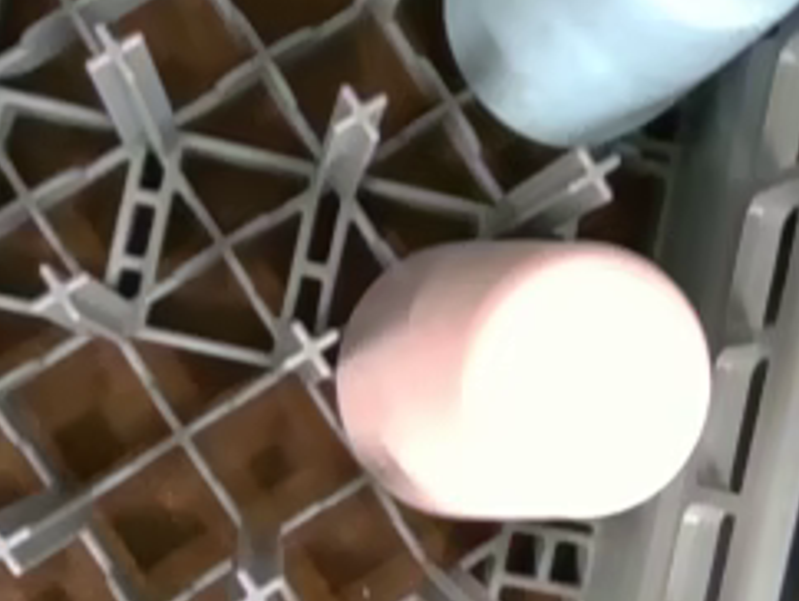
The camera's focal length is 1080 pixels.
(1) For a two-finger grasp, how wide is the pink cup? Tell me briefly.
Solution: Around 0.060 m, I'd say.
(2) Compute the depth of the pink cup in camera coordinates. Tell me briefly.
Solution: 0.220 m or so.
